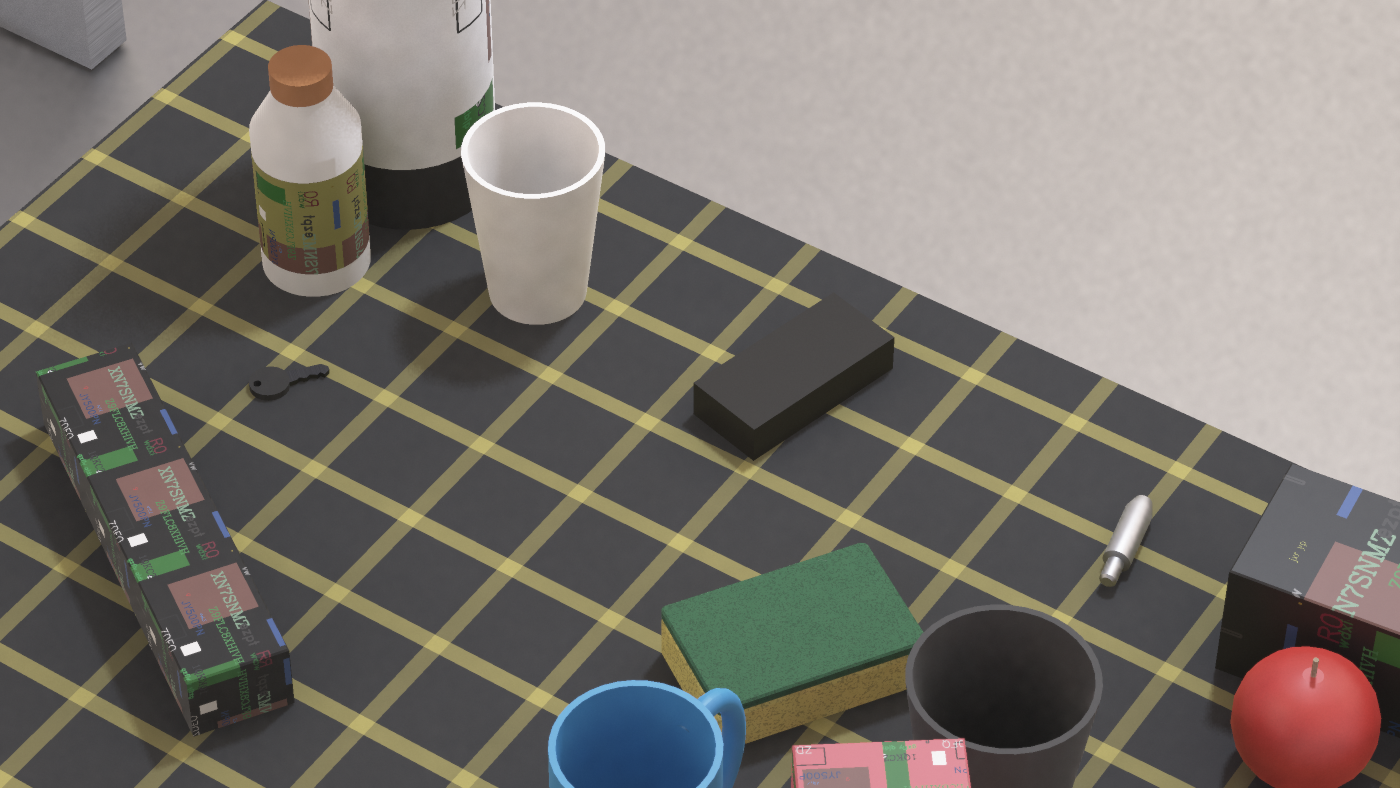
the cup at (535, 206)/the point at (1357, 137) farther from lens:
point at (1357, 137)
viewer distance to the point at (768, 727) (metres):
1.76
sensor-to-sponge at (794, 640) distance (metres):
1.76
viewer distance to the block at (793, 376) (metres):
1.89
depth difference (the key at (281, 380) farther than the point at (863, 758)) (metres):
0.40
viewer distance to the point at (710, 650) (metres):
1.76
the point at (723, 672) camera distance (metres):
1.75
